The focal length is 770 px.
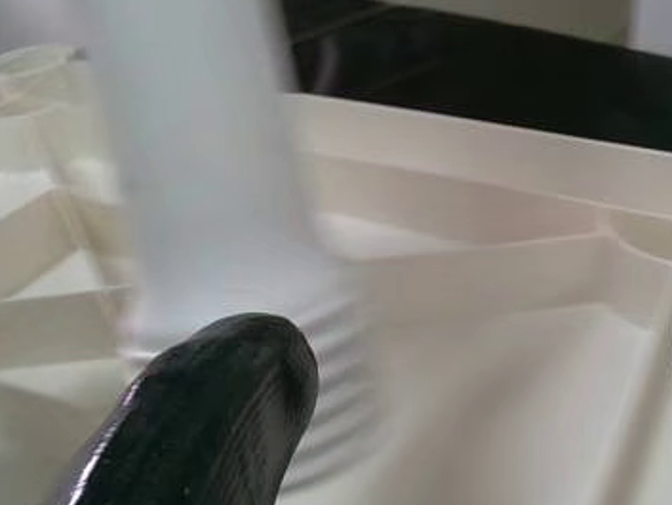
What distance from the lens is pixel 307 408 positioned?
0.100 m

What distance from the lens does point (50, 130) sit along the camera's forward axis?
0.447 metres

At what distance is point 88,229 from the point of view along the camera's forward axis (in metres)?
0.360

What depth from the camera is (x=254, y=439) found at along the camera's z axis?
8.0cm

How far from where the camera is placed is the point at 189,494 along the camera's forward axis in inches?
2.56

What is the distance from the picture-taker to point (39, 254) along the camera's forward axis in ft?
1.150

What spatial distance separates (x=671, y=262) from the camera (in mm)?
254

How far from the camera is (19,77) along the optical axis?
0.484 metres
